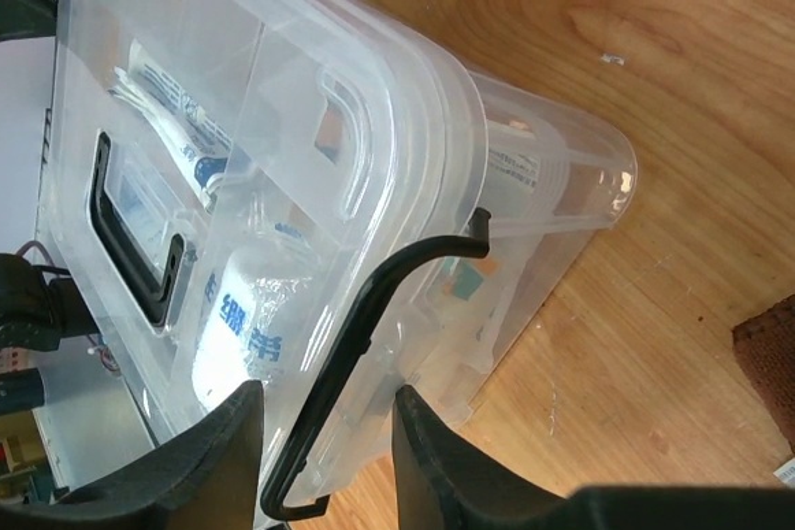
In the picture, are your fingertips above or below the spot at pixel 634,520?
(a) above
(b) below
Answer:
(a)
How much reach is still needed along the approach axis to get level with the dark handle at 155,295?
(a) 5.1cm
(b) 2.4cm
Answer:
(a)
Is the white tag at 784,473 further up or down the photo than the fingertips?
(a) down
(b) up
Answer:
(a)
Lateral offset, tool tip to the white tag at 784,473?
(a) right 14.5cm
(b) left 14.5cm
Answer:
(a)
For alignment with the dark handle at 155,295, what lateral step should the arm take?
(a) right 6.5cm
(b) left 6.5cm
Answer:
(b)
